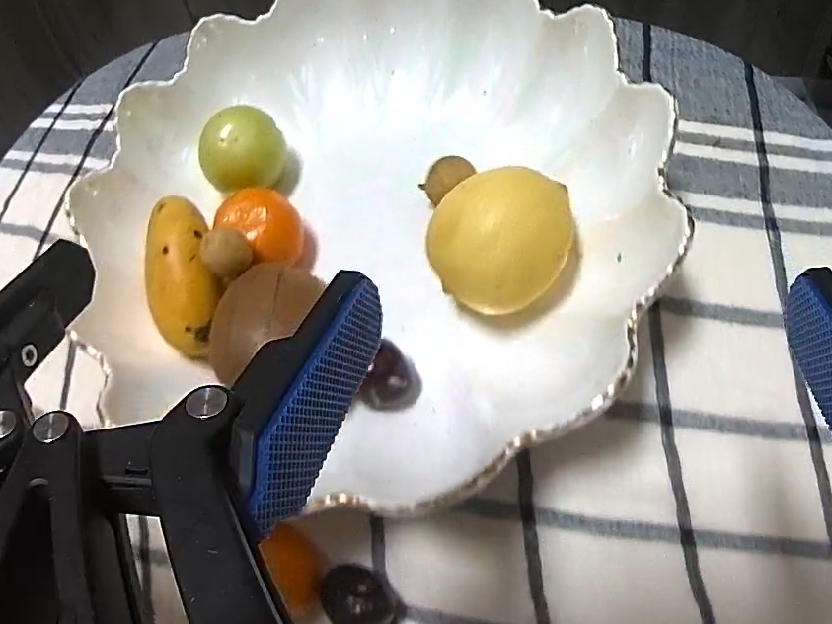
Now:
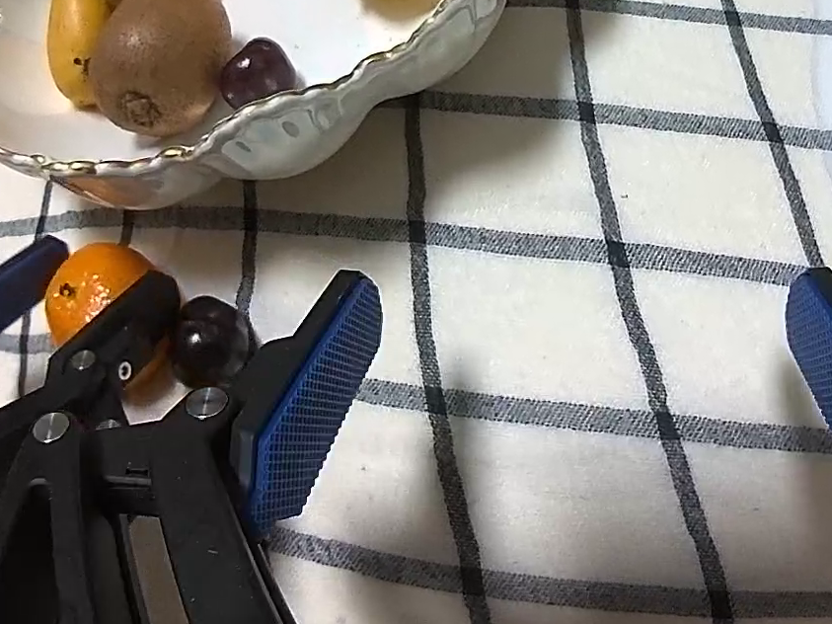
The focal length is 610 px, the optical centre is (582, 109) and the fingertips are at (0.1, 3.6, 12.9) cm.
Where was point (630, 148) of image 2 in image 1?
[701, 451]
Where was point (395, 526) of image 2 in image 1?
out of view
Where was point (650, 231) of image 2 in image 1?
[714, 519]
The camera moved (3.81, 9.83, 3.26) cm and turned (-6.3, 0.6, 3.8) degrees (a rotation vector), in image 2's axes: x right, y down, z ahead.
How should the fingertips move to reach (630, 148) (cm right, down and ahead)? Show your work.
Match in image 1: (701, 451)
Lens distortion: too large to triangulate
Depth by eye ≈ 19.9 cm
Right of the camera = (x - centre x) * depth / focal length = (630 - 582) * 19.9 / 610 = 1.6 cm
Down from the camera = (y - centre y) * depth / focal length = (148 - 109) * 19.9 / 610 = 1.3 cm
From the fingertips = (right, down, depth) - fingertips = (1.6, 1.3, 19.9) - (0.1, 3.6, 12.9) = (1.5, -2.3, 7.0) cm
Between the fingers? no
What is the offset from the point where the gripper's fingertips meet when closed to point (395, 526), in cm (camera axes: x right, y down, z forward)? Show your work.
Match in image 1: out of view, so can't triangulate
Depth by eye ≈ 12.8 cm
Right of the camera ≈ -4.9 cm
Down from the camera ≈ 11.0 cm
From the fingertips = (right, down, depth) - fingertips = (-4.9, 11.0, 12.8) - (0.1, 3.6, 12.9) = (-5.0, 7.4, -0.1) cm
Between the fingers? no
